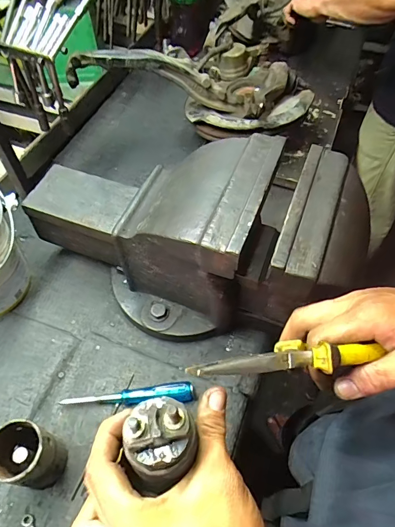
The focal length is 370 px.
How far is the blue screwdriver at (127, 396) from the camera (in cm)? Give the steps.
Edges: (59, 401), (195, 394)
True size across the line of sight: about 20.3 cm
Size in the image = sqrt((195 - 59)^2 + (401 - 394)^2) = 136 px
Depth = focal length * true size / size in the image = 370 * 20.3 / 136 = 55.2 cm
